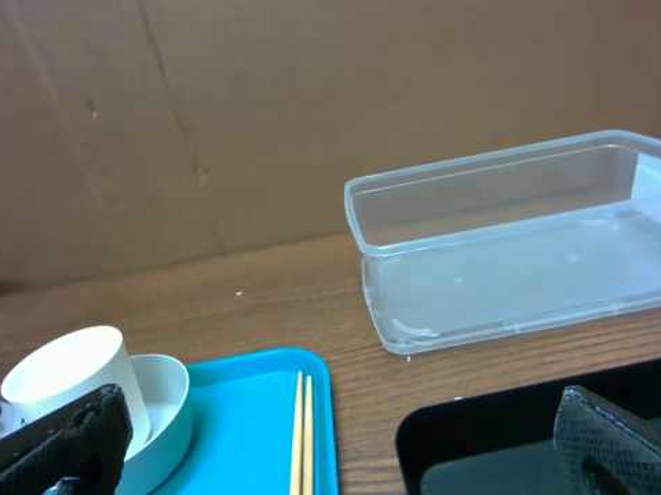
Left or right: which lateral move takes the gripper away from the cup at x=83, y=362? right
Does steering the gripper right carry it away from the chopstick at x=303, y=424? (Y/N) Y.
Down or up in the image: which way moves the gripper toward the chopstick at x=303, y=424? down
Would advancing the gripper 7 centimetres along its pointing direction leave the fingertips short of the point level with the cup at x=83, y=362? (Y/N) Y.
